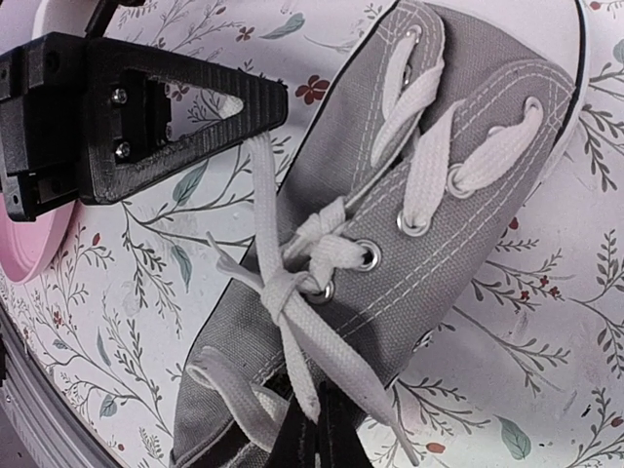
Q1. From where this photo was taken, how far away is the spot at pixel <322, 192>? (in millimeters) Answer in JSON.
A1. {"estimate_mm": 109}

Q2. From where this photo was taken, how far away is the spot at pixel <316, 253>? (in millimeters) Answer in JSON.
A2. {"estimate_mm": 93}

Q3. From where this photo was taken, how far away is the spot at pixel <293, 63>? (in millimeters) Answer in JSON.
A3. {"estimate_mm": 159}

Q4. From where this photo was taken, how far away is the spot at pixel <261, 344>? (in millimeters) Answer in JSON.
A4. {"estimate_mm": 104}

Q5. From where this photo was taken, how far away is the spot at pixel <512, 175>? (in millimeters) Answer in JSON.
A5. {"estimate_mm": 76}

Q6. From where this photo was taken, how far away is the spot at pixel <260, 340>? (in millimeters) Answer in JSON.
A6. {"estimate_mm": 104}

